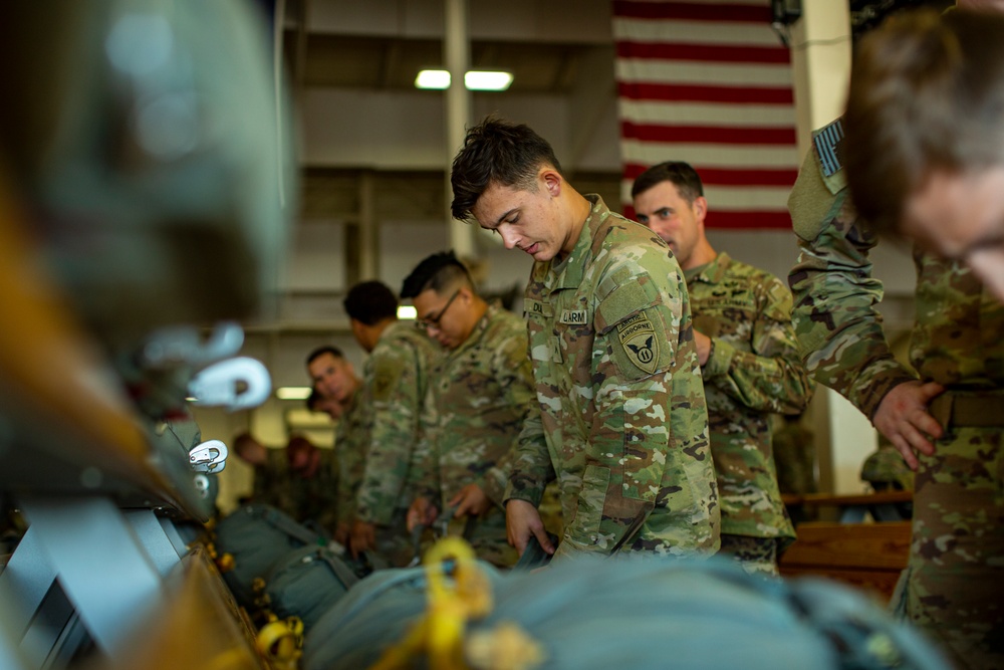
what is distance of the soldier wearing eyeglasses near (467, 406) to the camera
(Unit: feet) No need to be exact.
Answer: 13 ft
